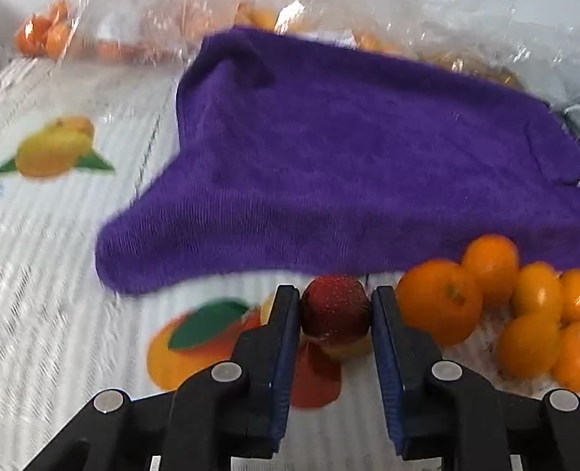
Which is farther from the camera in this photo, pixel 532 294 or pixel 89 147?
pixel 89 147

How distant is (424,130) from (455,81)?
0.09 metres

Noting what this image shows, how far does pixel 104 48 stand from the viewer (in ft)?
0.92

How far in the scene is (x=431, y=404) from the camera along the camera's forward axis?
74 mm

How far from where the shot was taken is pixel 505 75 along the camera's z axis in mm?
374

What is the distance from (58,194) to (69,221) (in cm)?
2.4

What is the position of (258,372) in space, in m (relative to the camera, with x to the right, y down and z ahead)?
(-0.007, 0.030, 0.083)

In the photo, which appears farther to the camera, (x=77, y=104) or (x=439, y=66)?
(x=439, y=66)

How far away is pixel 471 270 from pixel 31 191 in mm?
246

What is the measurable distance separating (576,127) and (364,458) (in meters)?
0.43

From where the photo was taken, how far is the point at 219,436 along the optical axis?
0.221 feet

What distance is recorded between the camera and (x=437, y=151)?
11.21 inches

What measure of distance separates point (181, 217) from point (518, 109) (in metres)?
0.36

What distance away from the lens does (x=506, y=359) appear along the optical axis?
0.532 feet

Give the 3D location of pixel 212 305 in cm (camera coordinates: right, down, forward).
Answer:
(-3.6, 3.2, 17.3)

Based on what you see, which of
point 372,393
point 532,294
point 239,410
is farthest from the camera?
point 532,294

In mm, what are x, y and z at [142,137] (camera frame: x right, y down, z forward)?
(-99, -62, 240)

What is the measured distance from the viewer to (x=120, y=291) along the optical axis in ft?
0.54

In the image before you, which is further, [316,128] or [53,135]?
[316,128]

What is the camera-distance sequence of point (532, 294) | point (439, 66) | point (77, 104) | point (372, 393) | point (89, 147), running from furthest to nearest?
point (439, 66)
point (77, 104)
point (89, 147)
point (532, 294)
point (372, 393)

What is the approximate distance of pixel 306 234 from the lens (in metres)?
0.18

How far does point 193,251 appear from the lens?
0.17m

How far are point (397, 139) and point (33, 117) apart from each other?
279 mm
